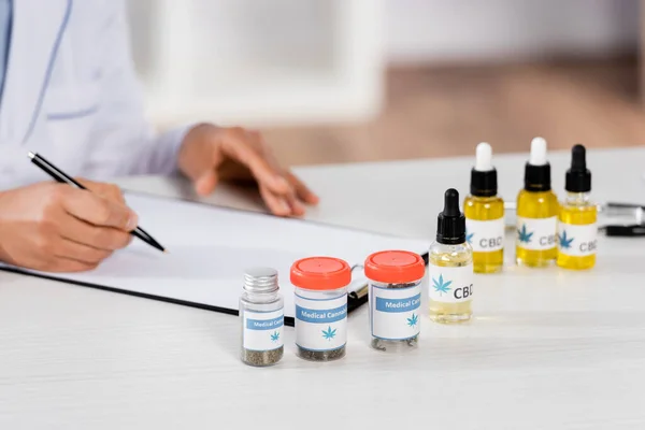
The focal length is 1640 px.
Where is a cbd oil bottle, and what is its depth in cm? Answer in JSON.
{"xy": [450, 266], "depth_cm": 121.6}
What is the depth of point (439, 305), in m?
1.229
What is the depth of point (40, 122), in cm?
160.6
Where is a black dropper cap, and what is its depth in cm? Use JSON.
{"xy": [450, 220], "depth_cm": 120.6}
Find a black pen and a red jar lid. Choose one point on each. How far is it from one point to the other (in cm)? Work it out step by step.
Black pen: pixel (77, 185), depth ≈ 135.3 cm
Red jar lid: pixel (320, 273), depth ≈ 115.5 cm
Gap in the image plane ≈ 21.2 cm
Depth gap = 135.3 − 115.5 = 19.8 cm
Total distance = √(gap in the image plane² + depth gap²) = √(21.2² + 19.8²) = 29.0 cm
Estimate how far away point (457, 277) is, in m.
1.218
